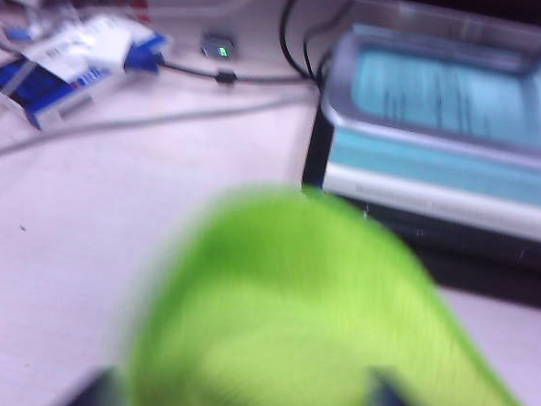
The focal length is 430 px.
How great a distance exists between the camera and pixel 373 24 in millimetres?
452

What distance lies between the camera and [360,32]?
0.433 meters

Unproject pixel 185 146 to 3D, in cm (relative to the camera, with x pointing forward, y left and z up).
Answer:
(45.6, 8.9, 5.9)

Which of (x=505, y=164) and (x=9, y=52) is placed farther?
(x=9, y=52)

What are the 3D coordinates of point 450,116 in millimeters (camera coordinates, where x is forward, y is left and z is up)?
(366, -153, 74)

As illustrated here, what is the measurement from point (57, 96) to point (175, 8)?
18.1 centimetres

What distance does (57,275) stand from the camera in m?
0.354

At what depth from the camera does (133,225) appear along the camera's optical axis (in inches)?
15.32

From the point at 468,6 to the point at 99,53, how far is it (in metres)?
0.374

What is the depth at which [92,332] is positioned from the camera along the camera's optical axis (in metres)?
0.327

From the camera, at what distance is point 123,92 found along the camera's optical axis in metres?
0.501

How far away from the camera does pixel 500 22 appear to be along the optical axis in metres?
0.309

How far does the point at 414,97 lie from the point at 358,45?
82 millimetres

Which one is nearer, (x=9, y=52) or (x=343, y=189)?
(x=343, y=189)

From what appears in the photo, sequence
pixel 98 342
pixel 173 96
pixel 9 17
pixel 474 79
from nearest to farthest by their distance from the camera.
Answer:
1. pixel 98 342
2. pixel 474 79
3. pixel 173 96
4. pixel 9 17

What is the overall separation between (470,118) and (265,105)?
0.758 feet

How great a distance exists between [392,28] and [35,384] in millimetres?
442

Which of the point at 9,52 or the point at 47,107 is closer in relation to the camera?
the point at 47,107

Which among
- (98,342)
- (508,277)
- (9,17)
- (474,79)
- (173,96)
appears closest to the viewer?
(98,342)

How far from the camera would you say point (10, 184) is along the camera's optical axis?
40.6 cm

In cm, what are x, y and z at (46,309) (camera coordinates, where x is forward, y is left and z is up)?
(33.6, 16.9, -8.0)

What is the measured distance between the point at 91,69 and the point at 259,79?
186mm

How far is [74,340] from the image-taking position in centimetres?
32.3
